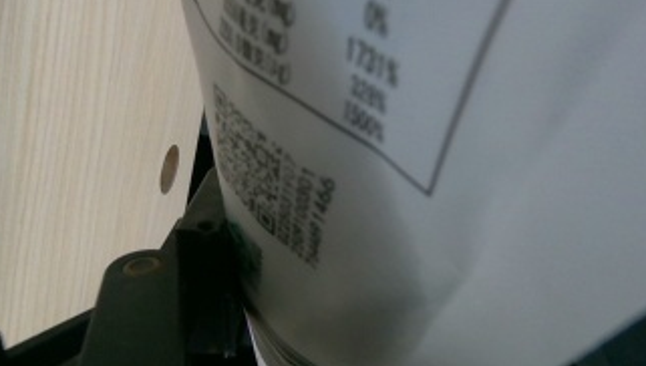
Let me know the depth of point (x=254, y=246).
0.078m
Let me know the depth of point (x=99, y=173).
0.277m
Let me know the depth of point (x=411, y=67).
0.047m
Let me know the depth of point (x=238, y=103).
0.064m
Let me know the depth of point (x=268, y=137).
0.063m
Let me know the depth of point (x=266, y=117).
0.061m
